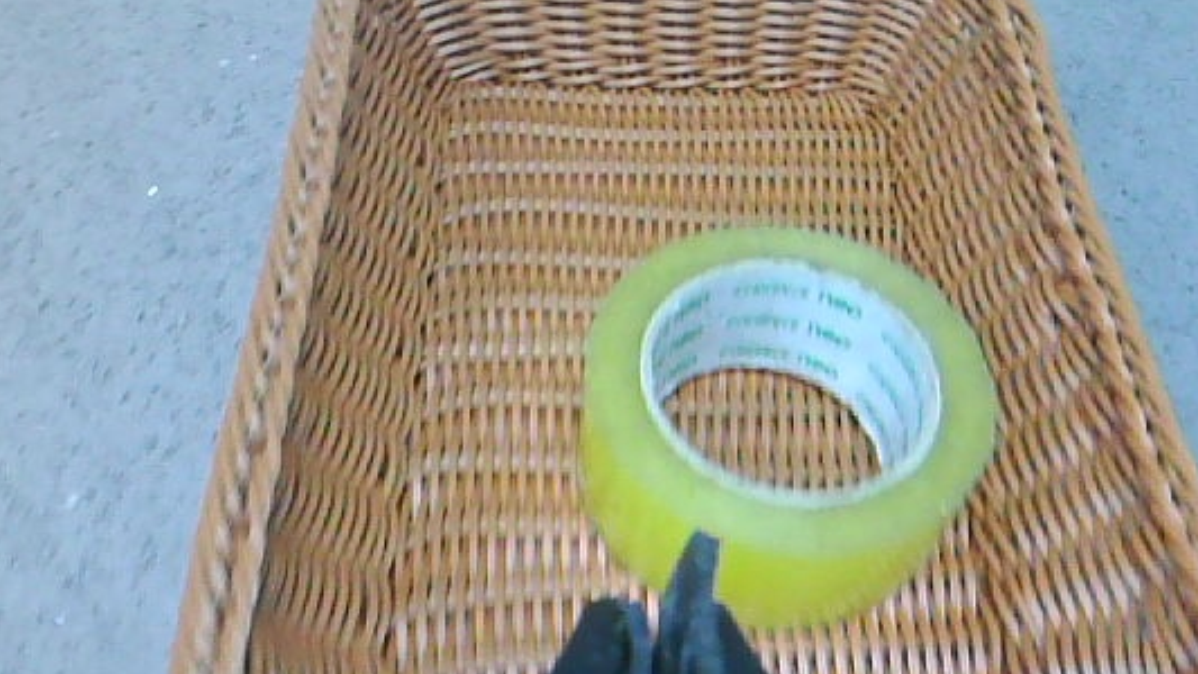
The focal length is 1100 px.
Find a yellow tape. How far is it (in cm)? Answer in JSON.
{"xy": [823, 311], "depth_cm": 32.4}
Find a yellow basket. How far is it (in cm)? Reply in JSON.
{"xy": [527, 115], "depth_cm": 42.5}
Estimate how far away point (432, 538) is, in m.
0.314
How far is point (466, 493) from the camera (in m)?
0.325
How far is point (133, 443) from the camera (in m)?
0.337
